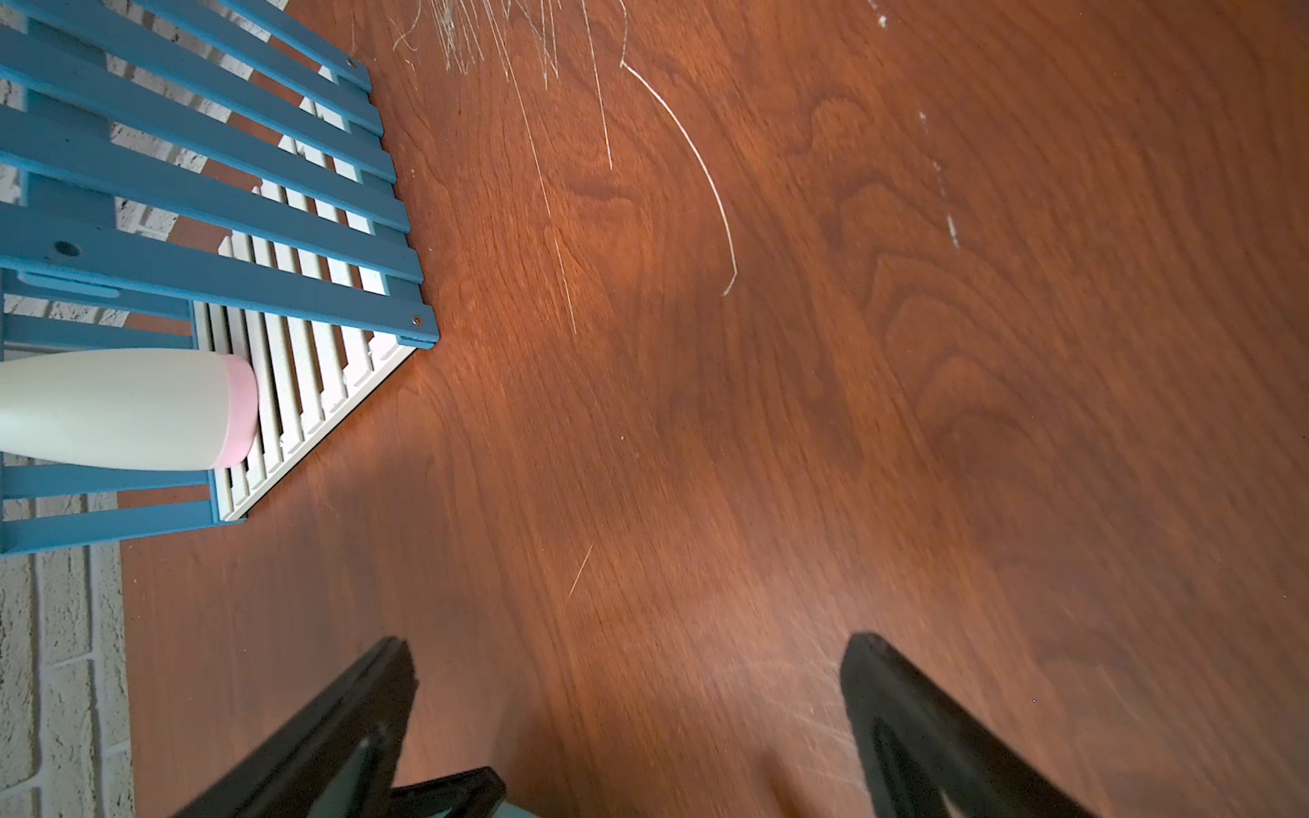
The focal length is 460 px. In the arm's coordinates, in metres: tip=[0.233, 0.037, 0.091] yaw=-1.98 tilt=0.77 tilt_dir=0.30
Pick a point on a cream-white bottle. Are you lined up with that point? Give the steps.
Cream-white bottle: pixel (161, 410)
Where the gripper would land, going straight down: (759, 571)
Error right in the picture ≈ -0.391 m
Error up in the picture ≈ 0.063 m
Picture right, in the arm's axes = (cos(yaw), sin(yaw)) = (cos(-1.98), sin(-1.98)) = (-0.398, -0.917)
Picture up, in the arm's axes = (-sin(yaw), cos(yaw)) = (0.917, -0.398)
Move = error right × picture right + error up × picture up = -0.391 × (-0.398, -0.917) + 0.063 × (0.917, -0.398) = (0.213, 0.333) m
New position = tip + move = (0.233, 0.037) + (0.213, 0.333) = (0.446, 0.370) m
Length of the move = √(0.213² + 0.333²) = 0.395 m
Lined up (within 0.02 m)? 0.395 ≥ 0.02, so no
